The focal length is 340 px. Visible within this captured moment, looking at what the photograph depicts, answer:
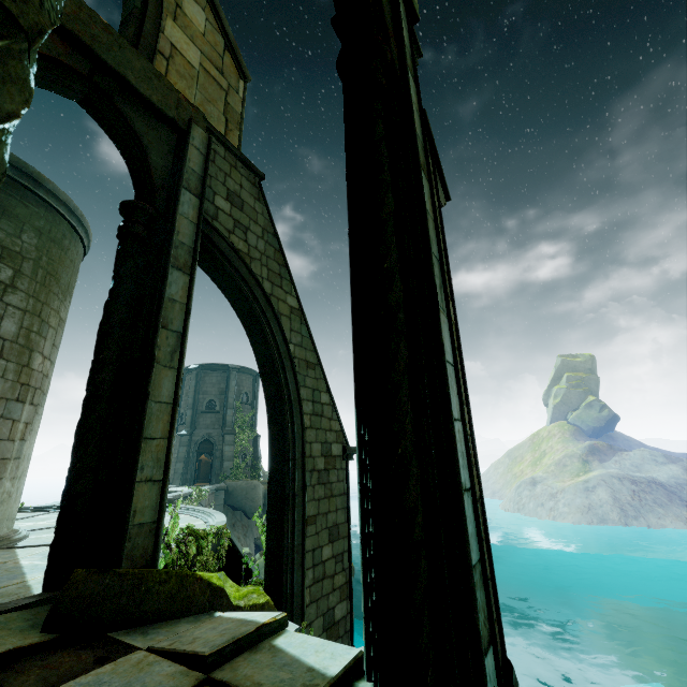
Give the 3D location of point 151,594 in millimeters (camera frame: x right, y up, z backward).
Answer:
(-1873, -2450, -3357)

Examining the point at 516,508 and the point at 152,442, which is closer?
the point at 152,442

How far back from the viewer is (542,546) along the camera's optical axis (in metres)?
32.6

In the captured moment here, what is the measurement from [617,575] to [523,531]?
35.5ft

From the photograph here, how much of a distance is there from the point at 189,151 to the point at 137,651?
22.3 ft

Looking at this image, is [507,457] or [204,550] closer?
[204,550]

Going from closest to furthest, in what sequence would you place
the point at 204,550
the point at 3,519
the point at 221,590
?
the point at 221,590
the point at 204,550
the point at 3,519

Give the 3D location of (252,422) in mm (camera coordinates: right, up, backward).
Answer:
(-8248, -7174, -31234)

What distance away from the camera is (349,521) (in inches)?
321

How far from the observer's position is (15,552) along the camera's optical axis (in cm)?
637

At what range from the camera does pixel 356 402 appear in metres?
2.88

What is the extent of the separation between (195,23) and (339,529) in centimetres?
1116

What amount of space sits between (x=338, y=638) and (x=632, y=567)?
3290 centimetres

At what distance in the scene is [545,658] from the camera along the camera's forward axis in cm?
2392

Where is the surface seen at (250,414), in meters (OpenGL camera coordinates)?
(-8.24, -6.33, -30.47)

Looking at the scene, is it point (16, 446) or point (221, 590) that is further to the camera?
point (16, 446)

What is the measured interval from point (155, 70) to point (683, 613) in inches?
1543

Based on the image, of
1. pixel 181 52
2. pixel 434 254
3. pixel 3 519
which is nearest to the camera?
pixel 434 254

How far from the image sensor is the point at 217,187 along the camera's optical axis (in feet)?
21.6

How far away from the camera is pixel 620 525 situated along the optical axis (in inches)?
1278

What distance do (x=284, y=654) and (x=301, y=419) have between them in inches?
199

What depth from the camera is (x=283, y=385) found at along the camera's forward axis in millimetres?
7344

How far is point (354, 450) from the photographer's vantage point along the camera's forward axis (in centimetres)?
890
